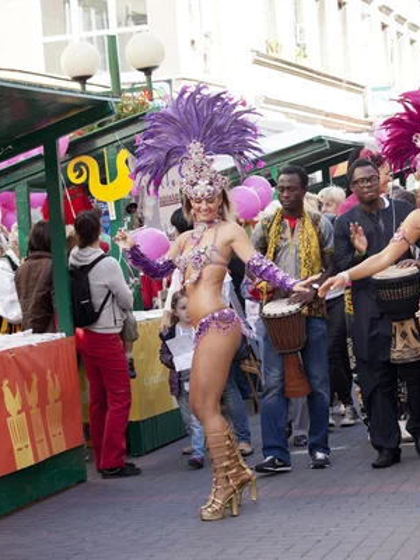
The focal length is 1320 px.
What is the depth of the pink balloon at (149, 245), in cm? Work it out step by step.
Endpoints: (140, 228), (163, 255)
Physical size ≈ 27.4 cm
Size in the image = √((163 - 140)² + (255 - 228)²) = 35 px
Depth = focal length · physical size / size in the image = 1320 · 27.4 / 35 = 1033.4 cm
